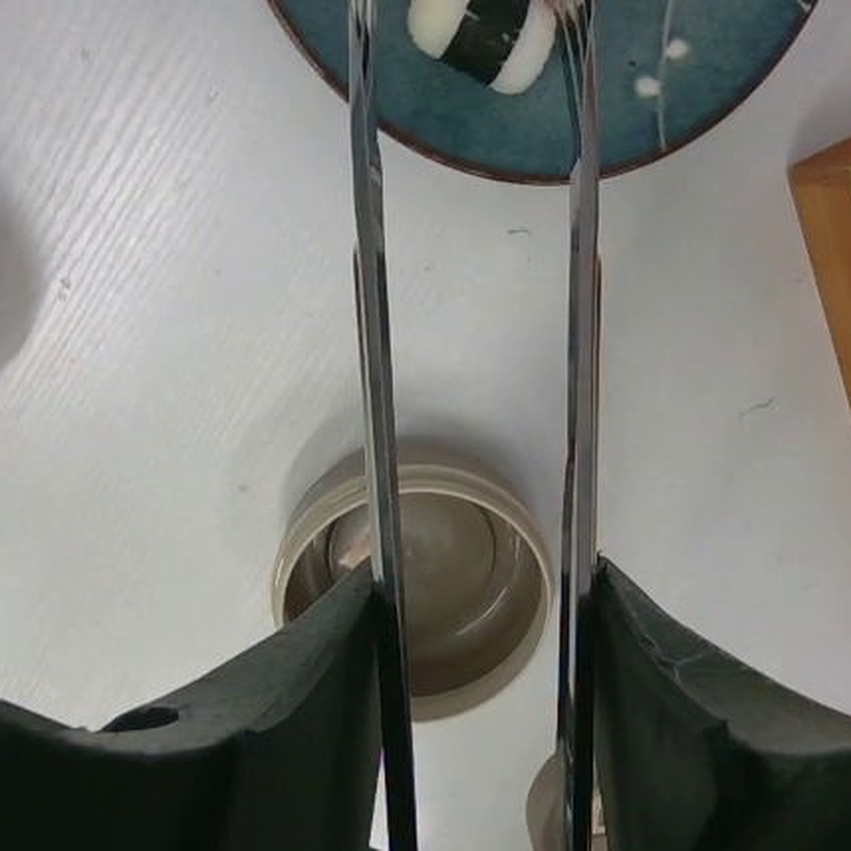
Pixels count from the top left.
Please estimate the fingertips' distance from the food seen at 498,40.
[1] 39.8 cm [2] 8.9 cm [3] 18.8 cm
3
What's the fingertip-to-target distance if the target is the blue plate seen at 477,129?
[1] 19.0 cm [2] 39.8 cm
1
